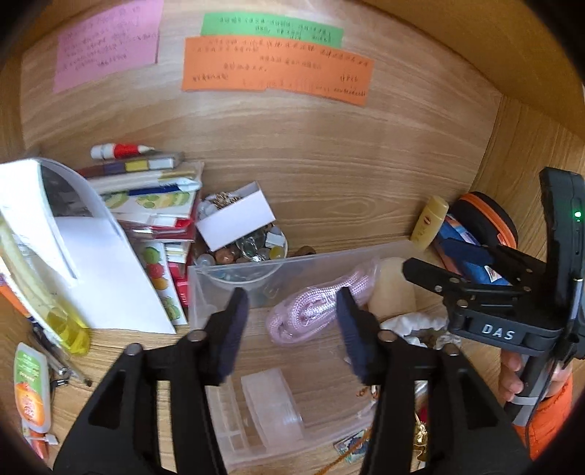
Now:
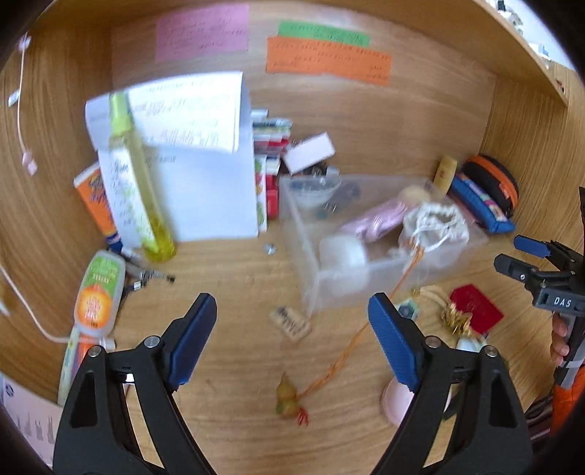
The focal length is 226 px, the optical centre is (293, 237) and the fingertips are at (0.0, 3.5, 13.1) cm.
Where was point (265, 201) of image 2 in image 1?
[175, 294]
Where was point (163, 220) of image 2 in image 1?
[69, 314]
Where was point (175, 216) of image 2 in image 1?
[80, 307]
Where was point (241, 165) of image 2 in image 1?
[123, 263]
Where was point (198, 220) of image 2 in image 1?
[105, 312]
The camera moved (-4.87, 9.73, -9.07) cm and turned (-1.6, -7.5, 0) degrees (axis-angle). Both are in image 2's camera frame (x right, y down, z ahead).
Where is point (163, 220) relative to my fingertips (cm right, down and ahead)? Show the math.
Match in image 1: (69, 314)
Lens distortion: too large to triangulate
Depth: about 25.1 cm
Right of the camera: about -16.4 cm
Down from the camera: about -2.1 cm
Offset = (right, down, depth) - fingertips = (-16.4, -2.1, 25.1) - (0.0, 3.5, 13.1) = (-16.4, -5.6, 12.0) cm
If I closed now, would that point be between the fingertips? no
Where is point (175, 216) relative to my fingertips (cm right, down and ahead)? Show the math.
Match in image 1: (80, 307)
Lens distortion: too large to triangulate
Depth: about 27.0 cm
Right of the camera: about -15.6 cm
Down from the camera: about -2.8 cm
Offset = (right, down, depth) - fingertips = (-15.6, -2.8, 27.0) - (0.0, 3.5, 13.1) = (-15.6, -6.3, 13.9) cm
If I closed now, would that point be between the fingertips? no
